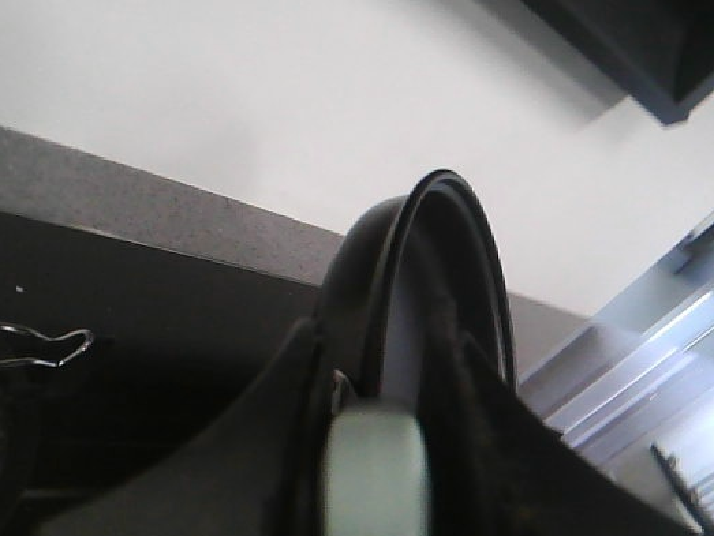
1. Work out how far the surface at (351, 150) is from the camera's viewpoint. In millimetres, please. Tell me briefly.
The surface at (351, 150) appears at a camera distance of 654 millimeters.
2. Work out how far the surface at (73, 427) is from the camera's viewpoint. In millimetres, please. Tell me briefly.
The surface at (73, 427) appears at a camera distance of 376 millimeters.
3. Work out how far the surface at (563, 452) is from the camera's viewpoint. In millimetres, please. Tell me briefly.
The surface at (563, 452) appears at a camera distance of 82 millimeters.
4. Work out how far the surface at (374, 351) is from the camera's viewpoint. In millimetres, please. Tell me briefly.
The surface at (374, 351) appears at a camera distance of 136 millimeters.
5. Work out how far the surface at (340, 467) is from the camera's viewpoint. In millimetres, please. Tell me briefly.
The surface at (340, 467) appears at a camera distance of 89 millimeters.
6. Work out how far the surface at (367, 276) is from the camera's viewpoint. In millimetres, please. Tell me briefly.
The surface at (367, 276) appears at a camera distance of 160 millimeters.
